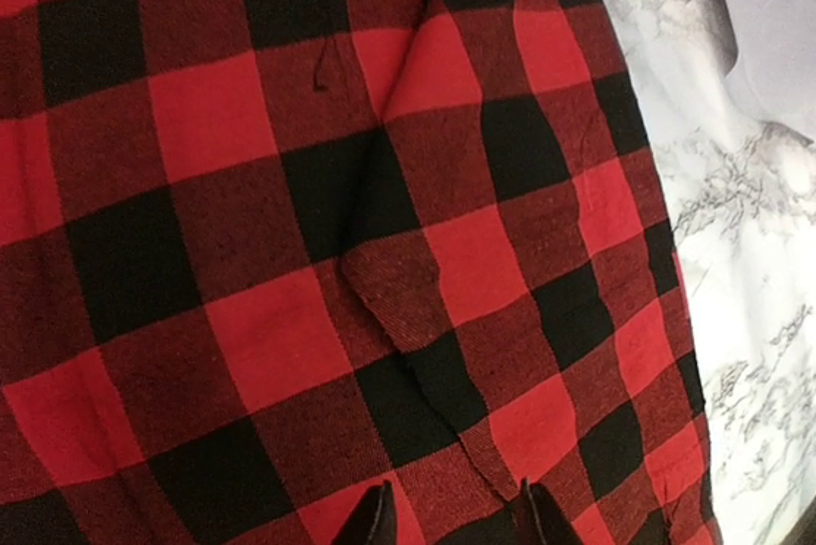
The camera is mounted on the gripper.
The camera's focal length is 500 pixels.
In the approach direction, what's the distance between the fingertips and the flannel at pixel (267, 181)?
0.091 m forward.
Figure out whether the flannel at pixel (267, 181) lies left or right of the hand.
Left.
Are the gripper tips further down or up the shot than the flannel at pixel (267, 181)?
Down.
